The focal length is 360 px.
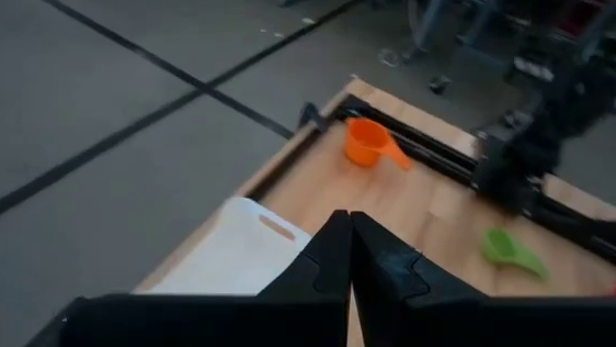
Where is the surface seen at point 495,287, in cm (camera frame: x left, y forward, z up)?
(-30.2, 55.6, -18.2)

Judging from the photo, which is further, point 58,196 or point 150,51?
point 150,51

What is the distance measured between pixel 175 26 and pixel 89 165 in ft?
4.753

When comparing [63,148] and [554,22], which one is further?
[554,22]

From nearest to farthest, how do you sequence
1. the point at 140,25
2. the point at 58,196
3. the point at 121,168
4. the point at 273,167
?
1. the point at 273,167
2. the point at 58,196
3. the point at 121,168
4. the point at 140,25

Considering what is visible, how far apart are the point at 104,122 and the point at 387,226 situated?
1719mm

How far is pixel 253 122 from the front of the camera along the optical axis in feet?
6.691

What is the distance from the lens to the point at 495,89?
3026 mm

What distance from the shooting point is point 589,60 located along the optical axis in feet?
1.360

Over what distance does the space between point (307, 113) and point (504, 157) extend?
15.53 inches

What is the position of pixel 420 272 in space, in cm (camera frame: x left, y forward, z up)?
(-2.1, 6.7, -1.9)

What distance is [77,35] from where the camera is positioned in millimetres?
2293

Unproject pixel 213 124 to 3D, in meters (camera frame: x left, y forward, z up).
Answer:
(0.514, 1.956, 0.266)

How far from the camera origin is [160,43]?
2439 mm

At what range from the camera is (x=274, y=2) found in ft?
10.645

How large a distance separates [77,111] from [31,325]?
3.572 ft

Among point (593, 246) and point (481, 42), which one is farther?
point (481, 42)

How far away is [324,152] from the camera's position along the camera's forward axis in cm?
69.7

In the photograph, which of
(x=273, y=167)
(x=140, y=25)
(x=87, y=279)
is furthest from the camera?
(x=140, y=25)

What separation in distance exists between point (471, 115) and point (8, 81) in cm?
288.5

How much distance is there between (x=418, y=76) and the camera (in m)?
2.859

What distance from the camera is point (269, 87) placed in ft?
7.650

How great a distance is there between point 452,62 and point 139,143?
2727mm
